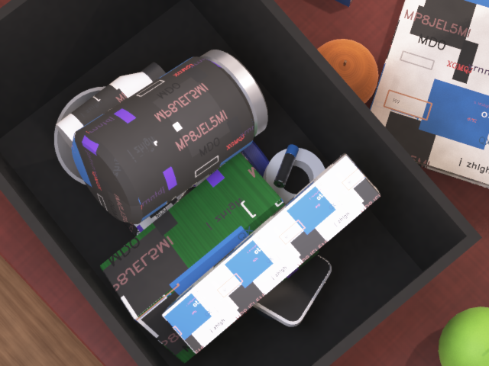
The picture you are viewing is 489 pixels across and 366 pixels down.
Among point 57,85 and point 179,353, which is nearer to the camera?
point 179,353

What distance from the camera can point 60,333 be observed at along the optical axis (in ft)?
5.322

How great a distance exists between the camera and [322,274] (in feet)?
2.994

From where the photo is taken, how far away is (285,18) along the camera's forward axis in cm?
82.7

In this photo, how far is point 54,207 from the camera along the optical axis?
3.343ft

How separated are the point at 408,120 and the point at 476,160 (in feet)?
0.248

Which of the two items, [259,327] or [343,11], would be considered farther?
[343,11]

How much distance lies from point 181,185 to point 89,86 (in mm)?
282

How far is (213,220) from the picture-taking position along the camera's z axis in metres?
0.855

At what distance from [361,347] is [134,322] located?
216 mm

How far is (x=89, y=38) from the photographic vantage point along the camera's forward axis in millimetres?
982

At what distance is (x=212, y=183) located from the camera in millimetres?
877

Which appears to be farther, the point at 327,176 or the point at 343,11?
the point at 343,11

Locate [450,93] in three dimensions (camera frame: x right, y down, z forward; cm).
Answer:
(20.2, -8.8, 102.5)

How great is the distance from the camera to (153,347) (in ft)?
3.220

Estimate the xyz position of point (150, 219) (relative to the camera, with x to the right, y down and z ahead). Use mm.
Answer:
(-85, 33, 947)

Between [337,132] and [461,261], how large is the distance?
0.198 m
